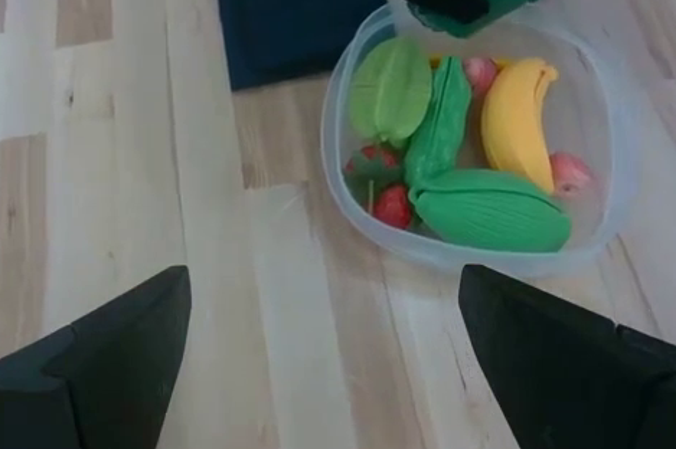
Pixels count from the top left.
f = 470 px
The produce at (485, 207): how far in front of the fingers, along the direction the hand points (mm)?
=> roughly 134 mm
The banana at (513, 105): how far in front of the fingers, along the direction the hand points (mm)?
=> roughly 193 mm
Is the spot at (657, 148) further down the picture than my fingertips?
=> no
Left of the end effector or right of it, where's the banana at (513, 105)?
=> right
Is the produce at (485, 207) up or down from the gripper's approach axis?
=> down
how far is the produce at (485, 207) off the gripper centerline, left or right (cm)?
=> right: 9.6 cm
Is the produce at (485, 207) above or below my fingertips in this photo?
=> above
